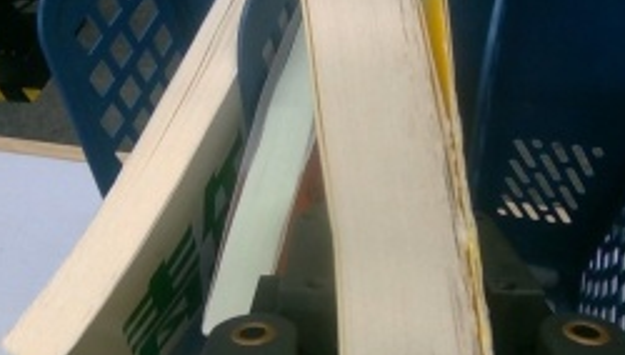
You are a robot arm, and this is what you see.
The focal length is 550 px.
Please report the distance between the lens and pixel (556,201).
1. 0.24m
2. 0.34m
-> 2.
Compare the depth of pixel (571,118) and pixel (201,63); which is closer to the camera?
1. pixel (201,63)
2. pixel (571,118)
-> 1.
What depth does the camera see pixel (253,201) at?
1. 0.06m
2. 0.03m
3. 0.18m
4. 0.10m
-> 3.
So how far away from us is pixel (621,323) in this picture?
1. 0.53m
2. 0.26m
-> 2.
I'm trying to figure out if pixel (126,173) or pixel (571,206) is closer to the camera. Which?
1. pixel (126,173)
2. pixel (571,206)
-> 1.
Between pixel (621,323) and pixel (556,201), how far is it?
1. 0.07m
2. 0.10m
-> 2.
